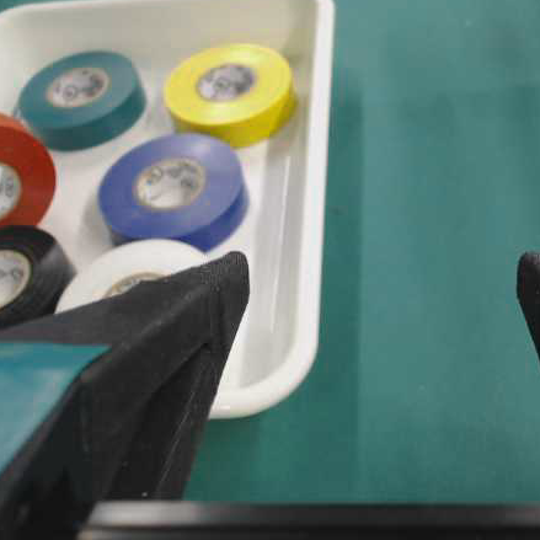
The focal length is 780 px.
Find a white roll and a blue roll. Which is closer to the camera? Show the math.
White roll: at (137, 262), depth ≈ 36.6 cm
Blue roll: at (177, 188), depth ≈ 42.3 cm
Compare the depths: 36.6 < 42.3
Closer to the camera: white roll
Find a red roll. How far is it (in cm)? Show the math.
Pixel: (14, 165)
Edge pixels: (14, 119), (14, 224)
Span in the image = 224 - 119 = 105 px
Actual span ≈ 5.5 cm
Distance = focal length * actual span / span in the image = 780 * 5.5 / 105 = 40.9 cm
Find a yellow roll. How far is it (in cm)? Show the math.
Pixel: (229, 94)
Edge pixels: (166, 106), (291, 86)
Span in the image = sqrt((291 - 166)^2 + (106 - 86)^2) = 127 px
Actual span ≈ 7.1 cm
Distance = focal length * actual span / span in the image = 780 * 7.1 / 127 = 43.6 cm
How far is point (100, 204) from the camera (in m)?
0.394
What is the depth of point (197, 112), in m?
0.433
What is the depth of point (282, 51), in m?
0.486
